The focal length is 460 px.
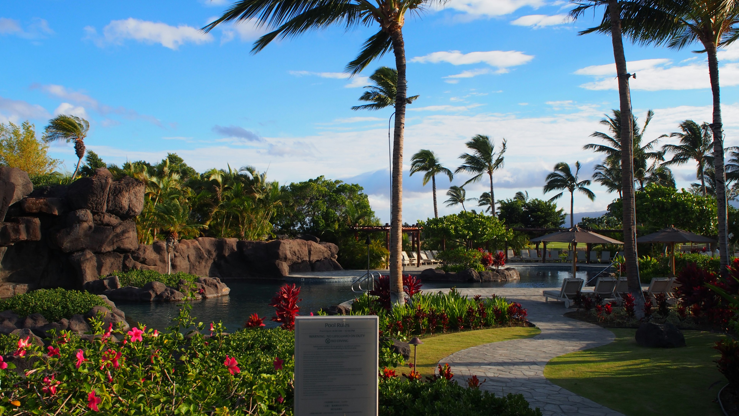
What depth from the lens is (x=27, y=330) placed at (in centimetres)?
805

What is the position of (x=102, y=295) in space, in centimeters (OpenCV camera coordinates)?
(-758, 247, 1293)

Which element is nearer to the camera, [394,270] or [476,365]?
[476,365]

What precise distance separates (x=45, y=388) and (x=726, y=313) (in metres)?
8.45

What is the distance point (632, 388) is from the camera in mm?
4801

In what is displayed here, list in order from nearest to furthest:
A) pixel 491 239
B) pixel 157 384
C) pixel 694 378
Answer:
pixel 157 384, pixel 694 378, pixel 491 239

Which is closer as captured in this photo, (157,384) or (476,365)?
(157,384)

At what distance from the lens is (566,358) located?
20.0 feet

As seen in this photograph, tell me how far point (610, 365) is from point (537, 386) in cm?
145

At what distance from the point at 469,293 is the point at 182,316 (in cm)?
1048

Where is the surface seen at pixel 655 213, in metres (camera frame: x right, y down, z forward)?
(13.89, 0.25, 22.14)

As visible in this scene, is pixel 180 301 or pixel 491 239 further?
pixel 491 239

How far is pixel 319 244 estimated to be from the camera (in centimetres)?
2597

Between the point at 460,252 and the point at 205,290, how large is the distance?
1143 cm

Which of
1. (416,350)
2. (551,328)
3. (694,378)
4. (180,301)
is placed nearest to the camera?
(694,378)

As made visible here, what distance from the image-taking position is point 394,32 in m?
8.98

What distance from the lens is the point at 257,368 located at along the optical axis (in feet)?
14.3

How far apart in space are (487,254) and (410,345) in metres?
15.5

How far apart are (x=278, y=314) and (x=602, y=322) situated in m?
6.18

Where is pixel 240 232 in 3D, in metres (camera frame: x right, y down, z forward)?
(-7.68, 1.48, 27.06)

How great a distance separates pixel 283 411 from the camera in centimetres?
323

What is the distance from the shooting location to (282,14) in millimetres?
8219

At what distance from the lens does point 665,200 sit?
21812 millimetres
